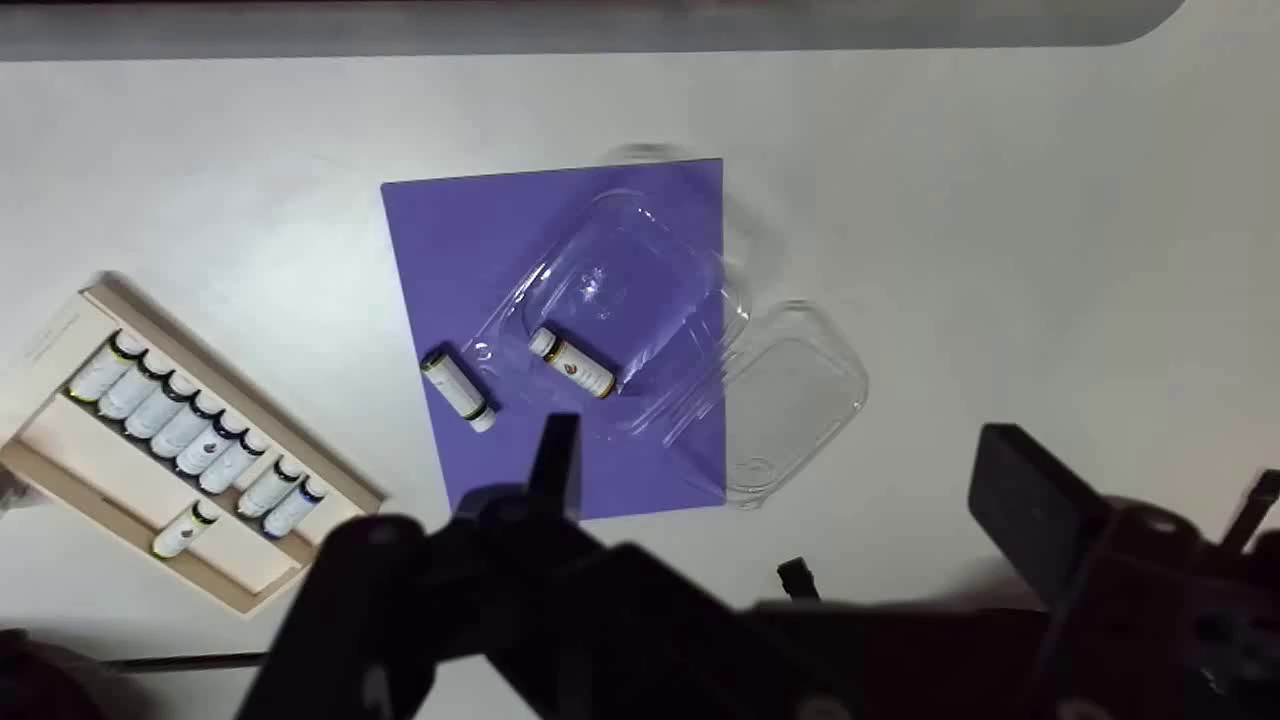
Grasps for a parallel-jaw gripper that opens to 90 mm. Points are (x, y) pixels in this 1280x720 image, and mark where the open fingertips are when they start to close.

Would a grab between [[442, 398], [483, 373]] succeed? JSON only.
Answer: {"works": true}

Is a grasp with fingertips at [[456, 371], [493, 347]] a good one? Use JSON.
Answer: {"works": false, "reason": "finger_hits_object"}

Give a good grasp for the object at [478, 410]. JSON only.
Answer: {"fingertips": [[437, 411], [487, 358]]}

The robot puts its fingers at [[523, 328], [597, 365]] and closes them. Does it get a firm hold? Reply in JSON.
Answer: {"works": false, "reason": "finger_hits_object"}

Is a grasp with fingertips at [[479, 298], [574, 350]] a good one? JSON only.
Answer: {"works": false, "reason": "finger_hits_object"}

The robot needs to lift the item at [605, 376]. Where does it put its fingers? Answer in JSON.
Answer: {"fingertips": [[550, 384], [600, 327]]}

